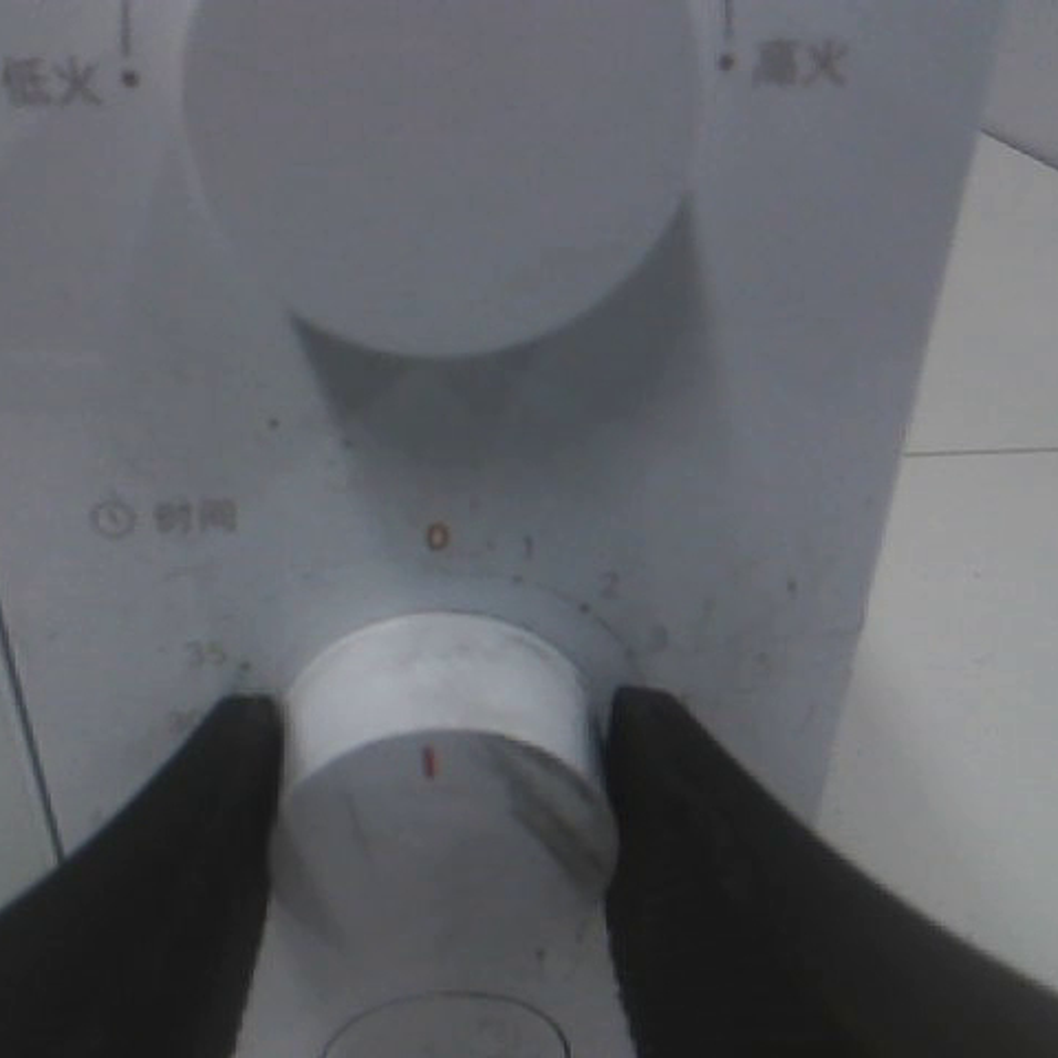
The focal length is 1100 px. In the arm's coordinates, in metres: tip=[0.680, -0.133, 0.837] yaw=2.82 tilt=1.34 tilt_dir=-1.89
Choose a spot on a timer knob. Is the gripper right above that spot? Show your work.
Timer knob: pixel (435, 772)
Spot straight below the gripper: (435, 772)
Offset right in the picture ≈ 0.000 m
Offset up in the picture ≈ -0.009 m
Picture right, in the arm's axes = (cos(yaw), sin(yaw)) = (cos(2.82), sin(2.82)) = (-0.949, 0.316)
Picture up, in the arm's axes = (-sin(yaw), cos(yaw)) = (-0.316, -0.949)
Move = offset right · picture right + offset up · picture up = 0.000 · (-0.949, 0.316) + (-0.009) · (-0.316, -0.949) = (0.003, 0.009) m
New position = tip + move = (0.680, -0.133) + (0.003, 0.009) = (0.683, -0.124) m
Distance to move = √(0.003² + 0.009²) = 0.009 m
Lined up (within 0.02 m)? 0.009 < 0.02, so yes
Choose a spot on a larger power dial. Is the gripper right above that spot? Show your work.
Larger power dial: pixel (446, 155)
Spot straight below the gripper: (435, 772)
Offset right in the picture ≈ -0.002 m
Offset up in the picture ≈ -0.004 m
Picture right, in the arm's axes = (cos(yaw), sin(yaw)) = (cos(2.82), sin(2.82)) = (-0.949, 0.316)
Picture up, in the arm's axes = (-sin(yaw), cos(yaw)) = (-0.316, -0.949)
Move = offset right · picture right + offset up · picture up = -0.002 · (-0.949, 0.316) + (-0.004) · (-0.316, -0.949) = (0.003, 0.003) m
New position = tip + move = (0.680, -0.133) + (0.003, 0.003) = (0.683, -0.130) m
Distance to move = √(0.003² + 0.003²) = 0.004 m
Lined up (within 0.02 m)? 0.004 < 0.02, so yes
